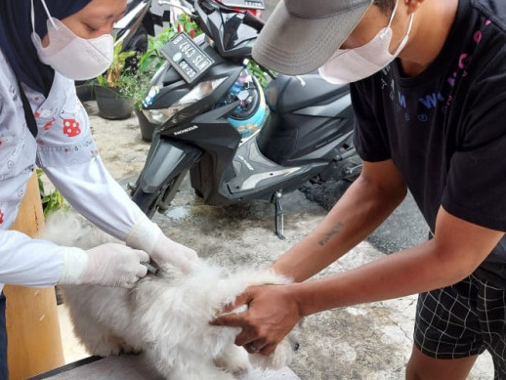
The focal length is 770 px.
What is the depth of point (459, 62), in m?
1.273
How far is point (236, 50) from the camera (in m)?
2.835
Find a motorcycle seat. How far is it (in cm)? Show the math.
Location: (301, 92)
Opposite edges: (265, 96), (348, 87)
Apparent span = √((348 - 265)² + (96 - 87)²) = 83 px
Real span ≈ 33.7 cm
Distance = focal length × real span / apparent span = 770 × 33.7 / 83 = 312.6 cm
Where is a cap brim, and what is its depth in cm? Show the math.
Location: (302, 39)
Opposite edges: (252, 55), (364, 14)
Apparent span = √((364 - 252)² + (55 - 14)²) = 119 px
Real span ≈ 20.0 cm
Distance = focal length × real span / apparent span = 770 × 20.0 / 119 = 129.4 cm
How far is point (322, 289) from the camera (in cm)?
146.0
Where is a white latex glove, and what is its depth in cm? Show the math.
Location: (160, 245)
Opposite edges: (132, 230), (192, 264)
Apparent span = √((192 - 132)² + (264 - 230)²) = 69 px
Real span ≈ 14.7 cm
Distance = focal length × real span / apparent span = 770 × 14.7 / 69 = 164.0 cm
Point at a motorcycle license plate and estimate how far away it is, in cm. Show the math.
Location: (187, 57)
Opposite edges: (170, 41), (204, 72)
Apparent span = √((204 - 170)² + (72 - 41)²) = 46 px
Real span ≈ 17.1 cm
Distance = focal length × real span / apparent span = 770 × 17.1 / 46 = 286.2 cm
